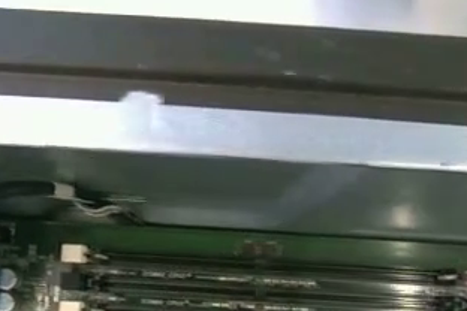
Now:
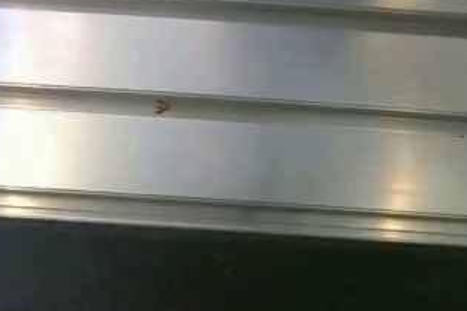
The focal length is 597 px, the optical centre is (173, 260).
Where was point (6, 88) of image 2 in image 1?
hidden
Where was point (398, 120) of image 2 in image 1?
out of view
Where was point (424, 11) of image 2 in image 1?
out of view
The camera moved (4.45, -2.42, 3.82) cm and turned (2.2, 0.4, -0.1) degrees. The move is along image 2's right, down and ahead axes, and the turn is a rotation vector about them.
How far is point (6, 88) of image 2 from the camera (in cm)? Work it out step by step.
In image 1: hidden, so can't triangulate
Estimated depth ≈ 22.7 cm
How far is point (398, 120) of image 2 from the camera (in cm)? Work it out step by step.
In image 1: out of view, so can't triangulate
Estimated depth ≈ 22.8 cm
